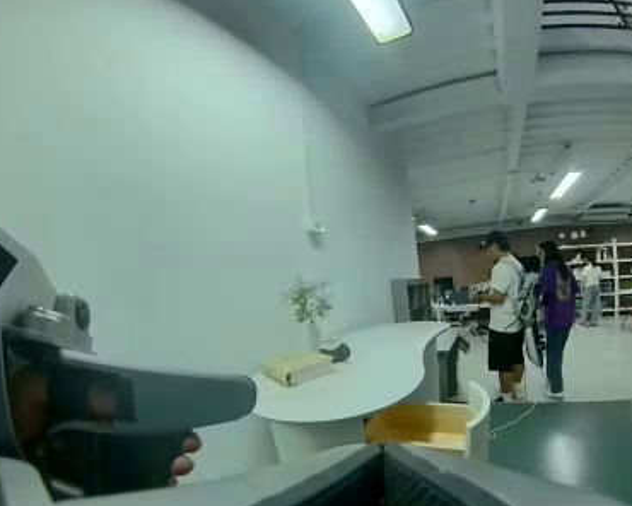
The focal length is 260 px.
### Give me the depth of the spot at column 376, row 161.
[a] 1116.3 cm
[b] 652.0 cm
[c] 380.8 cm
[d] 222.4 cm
[d]

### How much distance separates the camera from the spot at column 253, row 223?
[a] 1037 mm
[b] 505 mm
[a]

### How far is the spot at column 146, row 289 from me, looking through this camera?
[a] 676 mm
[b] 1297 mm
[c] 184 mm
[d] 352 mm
[a]

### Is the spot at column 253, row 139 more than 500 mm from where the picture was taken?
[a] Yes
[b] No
[a]

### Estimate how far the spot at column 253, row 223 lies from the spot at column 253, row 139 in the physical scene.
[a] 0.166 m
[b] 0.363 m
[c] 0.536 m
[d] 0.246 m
[b]

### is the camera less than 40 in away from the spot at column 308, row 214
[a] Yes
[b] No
[b]

